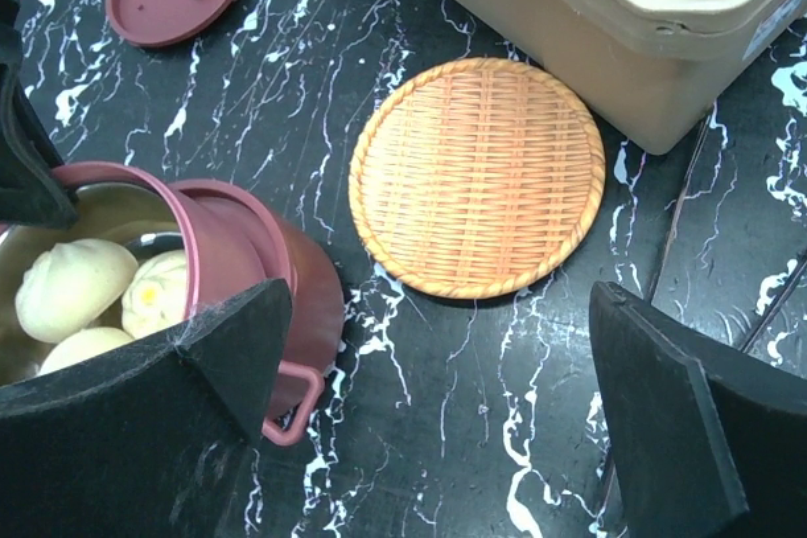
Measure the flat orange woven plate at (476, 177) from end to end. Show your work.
True size ≈ 17.7 cm
Edges: (385, 269), (567, 88)
Apparent size = √((567 - 385)² + (269 - 88)²) = 257 px
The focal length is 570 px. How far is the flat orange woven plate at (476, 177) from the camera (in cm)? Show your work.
Distance = focal length × true size / apparent size = 570 × 17.7 / 257 = 39.3 cm
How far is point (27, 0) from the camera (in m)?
0.58
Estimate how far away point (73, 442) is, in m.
0.07
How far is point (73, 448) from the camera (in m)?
0.07
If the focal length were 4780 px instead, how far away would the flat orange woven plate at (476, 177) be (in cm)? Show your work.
Distance = focal length × true size / apparent size = 4780 × 17.7 / 257 = 329.2 cm
